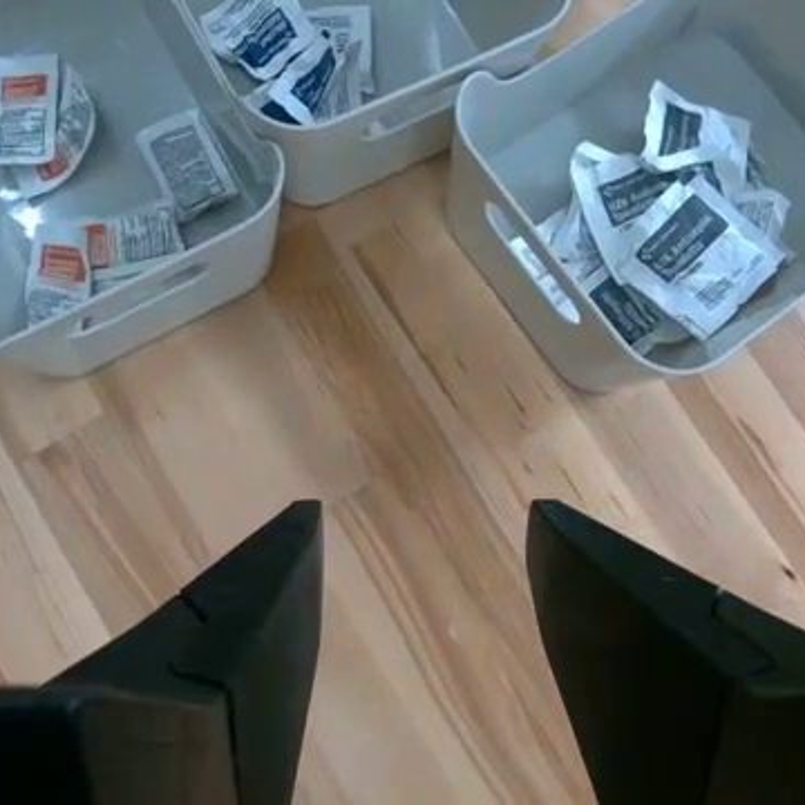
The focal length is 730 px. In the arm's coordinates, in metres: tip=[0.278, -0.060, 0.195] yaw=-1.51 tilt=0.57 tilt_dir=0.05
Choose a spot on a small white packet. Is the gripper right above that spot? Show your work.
Small white packet: at (280, 34)
Going straight down, the gripper lands at: (389, 544)
Offset right in the image ≈ -0.051 m
Offset up in the image ≈ 0.233 m
Image right, in the arm's axes = (cos(yaw), sin(yaw)) = (cos(-1.51), sin(-1.51)) = (0.061, -0.998)
Image up, in the arm's axes = (-sin(yaw), cos(yaw)) = (0.998, 0.061)
Move = offset right × image right + offset up × image up = -0.051 × (0.061, -0.998) + 0.233 × (0.998, 0.061) = (0.229, 0.065) m
New position = tip + move = (0.278, -0.060) + (0.229, 0.065) = (0.507, 0.005) m
Length of the move = √(0.229² + 0.065²) = 0.238 m
Lined up (within 0.02 m)? 0.238 ≥ 0.02, so no
